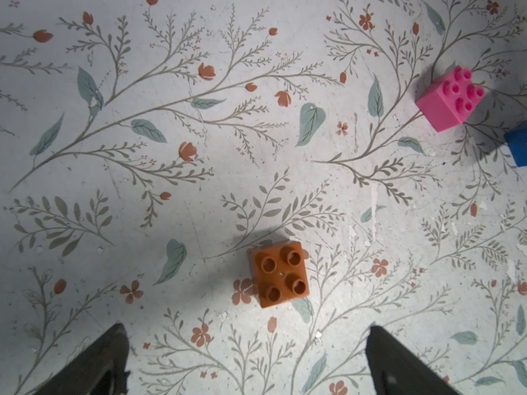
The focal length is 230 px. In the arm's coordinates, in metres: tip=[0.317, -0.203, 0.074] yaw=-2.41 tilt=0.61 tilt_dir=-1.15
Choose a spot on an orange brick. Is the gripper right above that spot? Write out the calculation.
Orange brick: at (279, 274)
Spot straight below the gripper: (236, 299)
Offset right in the image ≈ 0.023 m
Offset up in the image ≈ 0.017 m
Image right, in the arm's axes = (cos(yaw), sin(yaw)) = (cos(-2.41), sin(-2.41)) = (-0.744, -0.668)
Image up, in the arm's axes = (-sin(yaw), cos(yaw)) = (0.668, -0.744)
Move = offset right × image right + offset up × image up = 0.023 × (-0.744, -0.668) + 0.017 × (0.668, -0.744) = (-0.006, -0.028) m
New position = tip + move = (0.317, -0.203) + (-0.006, -0.028) = (0.311, -0.231) m
Length of the move = √((-0.006)² + (-0.028)²) = 0.029 m
Lined up (within 0.02 m)? 0.029 ≥ 0.02, so no
